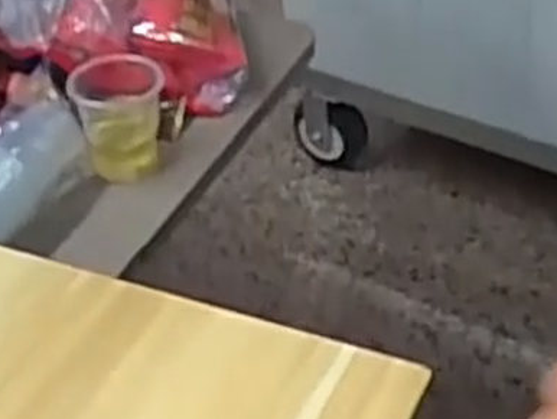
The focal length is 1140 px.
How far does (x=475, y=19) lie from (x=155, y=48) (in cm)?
48.6

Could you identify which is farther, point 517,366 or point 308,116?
point 308,116

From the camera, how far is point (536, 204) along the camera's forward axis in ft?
4.93

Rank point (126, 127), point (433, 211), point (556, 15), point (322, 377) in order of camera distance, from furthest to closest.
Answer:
1. point (433, 211)
2. point (556, 15)
3. point (126, 127)
4. point (322, 377)

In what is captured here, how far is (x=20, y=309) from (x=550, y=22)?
891mm

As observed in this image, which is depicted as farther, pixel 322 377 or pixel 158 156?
pixel 158 156

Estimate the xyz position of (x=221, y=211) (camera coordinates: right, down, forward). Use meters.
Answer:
(-0.079, 0.003, 1.584)

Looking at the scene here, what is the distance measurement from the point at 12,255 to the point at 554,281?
1.08m

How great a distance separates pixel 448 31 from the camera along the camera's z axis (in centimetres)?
126.9

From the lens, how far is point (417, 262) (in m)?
1.49

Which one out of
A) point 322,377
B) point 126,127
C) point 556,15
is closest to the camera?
point 322,377

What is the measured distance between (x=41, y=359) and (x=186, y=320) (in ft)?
0.20

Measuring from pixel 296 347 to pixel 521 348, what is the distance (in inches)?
39.49

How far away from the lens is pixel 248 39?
0.93m

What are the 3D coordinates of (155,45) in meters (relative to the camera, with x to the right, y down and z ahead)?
(-0.094, -0.125, 0.874)

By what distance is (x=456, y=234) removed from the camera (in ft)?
4.98

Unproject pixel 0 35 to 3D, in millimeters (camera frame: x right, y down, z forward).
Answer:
(-208, -131, 851)

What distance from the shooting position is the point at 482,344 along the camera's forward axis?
1399 mm

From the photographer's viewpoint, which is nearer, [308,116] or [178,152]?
[178,152]

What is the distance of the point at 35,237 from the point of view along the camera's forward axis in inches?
31.54

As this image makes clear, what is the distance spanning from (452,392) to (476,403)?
0.03 meters

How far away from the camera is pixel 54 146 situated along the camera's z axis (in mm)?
777

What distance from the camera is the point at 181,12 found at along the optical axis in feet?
2.92
